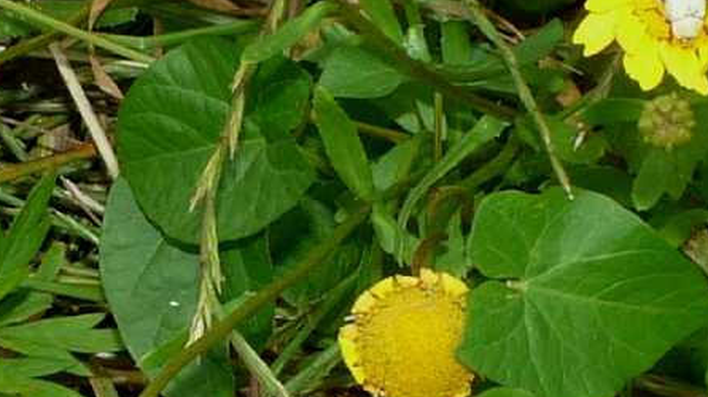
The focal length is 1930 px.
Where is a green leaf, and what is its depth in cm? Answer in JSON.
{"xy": [583, 305], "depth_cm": 22.9}
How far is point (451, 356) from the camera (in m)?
0.233
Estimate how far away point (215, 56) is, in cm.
24.6
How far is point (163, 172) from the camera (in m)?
0.247
